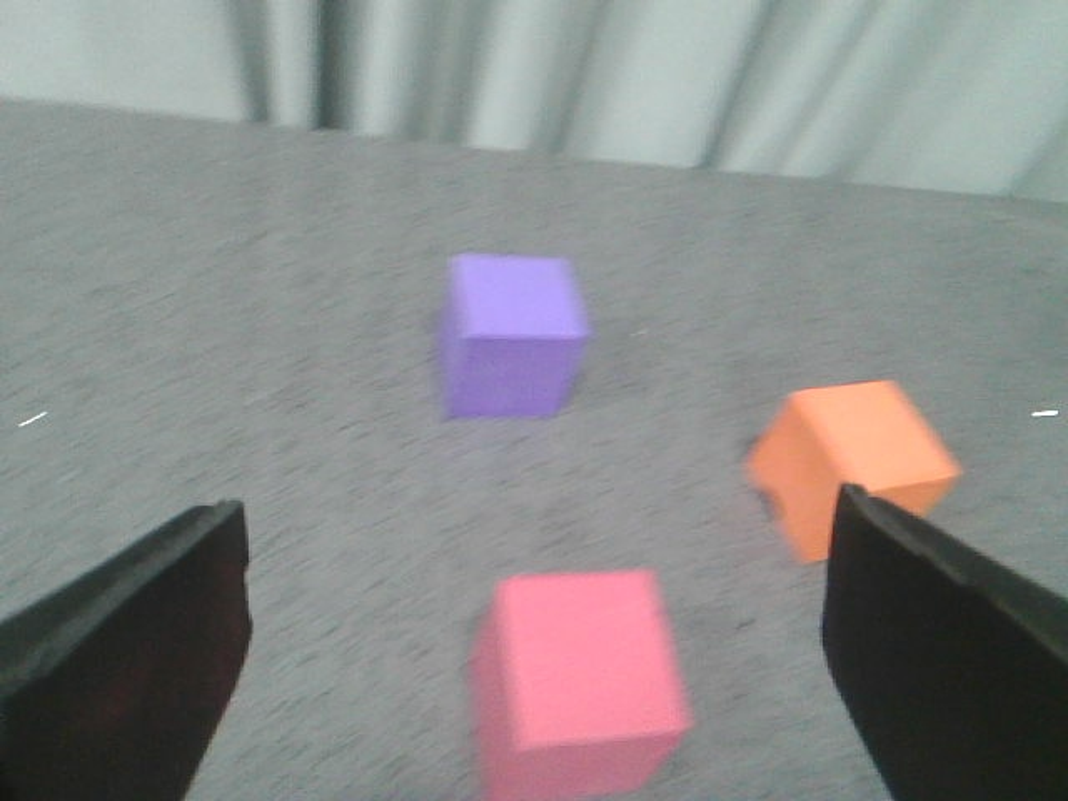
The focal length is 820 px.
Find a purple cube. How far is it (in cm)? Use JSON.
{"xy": [513, 321], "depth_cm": 39.9}
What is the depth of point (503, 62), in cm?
58.8
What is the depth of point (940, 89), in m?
0.679
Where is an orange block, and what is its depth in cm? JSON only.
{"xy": [831, 438], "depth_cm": 38.6}
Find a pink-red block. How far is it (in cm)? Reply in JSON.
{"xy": [579, 696], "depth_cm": 27.5}
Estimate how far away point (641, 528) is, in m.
0.400
